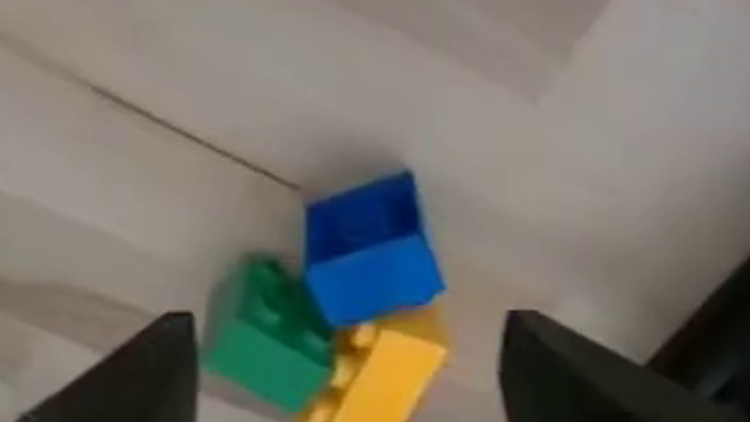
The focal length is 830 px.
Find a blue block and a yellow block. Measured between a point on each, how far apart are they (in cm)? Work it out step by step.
Blue block: pixel (372, 258), depth ~ 20.4 cm
Yellow block: pixel (387, 349), depth ~ 21.7 cm
Gap in the image plane ~ 2.5 cm
Depth gap = 21.7 - 20.4 = 1.3 cm
Total distance = sqrt(gap in the image plane**2 + depth gap**2) = sqrt(2.5**2 + 1.3**2) = 2.8 cm
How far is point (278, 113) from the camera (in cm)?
21.7
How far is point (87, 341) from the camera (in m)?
0.261
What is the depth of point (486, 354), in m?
0.257
